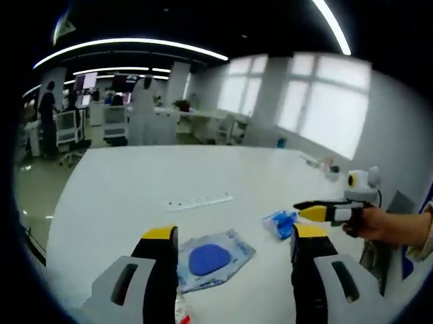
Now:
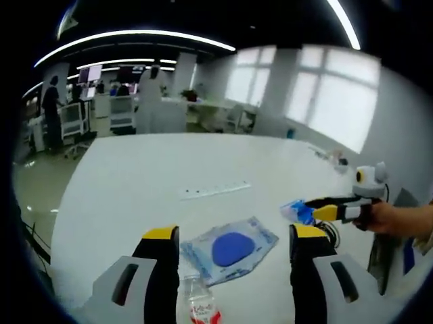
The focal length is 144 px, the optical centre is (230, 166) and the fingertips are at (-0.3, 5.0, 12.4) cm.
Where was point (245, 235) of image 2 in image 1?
[222, 247]
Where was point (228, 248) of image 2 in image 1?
[204, 258]
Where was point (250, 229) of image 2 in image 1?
[228, 241]
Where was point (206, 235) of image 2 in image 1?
[183, 246]
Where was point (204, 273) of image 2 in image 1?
[180, 281]
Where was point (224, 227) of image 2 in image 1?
[201, 239]
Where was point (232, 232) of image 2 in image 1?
[209, 244]
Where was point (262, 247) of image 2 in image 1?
[238, 259]
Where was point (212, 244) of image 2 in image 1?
[188, 254]
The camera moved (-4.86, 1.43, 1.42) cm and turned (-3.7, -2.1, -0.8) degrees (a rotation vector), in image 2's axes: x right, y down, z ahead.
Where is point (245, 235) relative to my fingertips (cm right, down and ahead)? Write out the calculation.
Match in image 1: (222, 247)
Lens distortion: too large to triangulate
Depth ≈ 33.0 cm
Right of the camera ≈ 3.6 cm
Down from the camera ≈ 17.2 cm
From the fingertips = (right, down, depth) - fingertips = (3.6, 17.2, 33.0) - (-0.3, 5.0, 12.4) = (3.9, 12.2, 20.6) cm
Would the fingertips close on that exact spot? no
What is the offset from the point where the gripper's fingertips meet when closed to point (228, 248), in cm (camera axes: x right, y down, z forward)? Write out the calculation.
Match in image 1: (204, 258)
Lens distortion: too large to triangulate
Depth ≈ 28.7 cm
Right of the camera ≈ -0.6 cm
Down from the camera ≈ 18.3 cm
From the fingertips = (right, down, depth) - fingertips = (-0.6, 18.3, 28.7) - (-0.3, 5.0, 12.4) = (-0.3, 13.3, 16.3) cm
Would the fingertips close on that exact spot? no
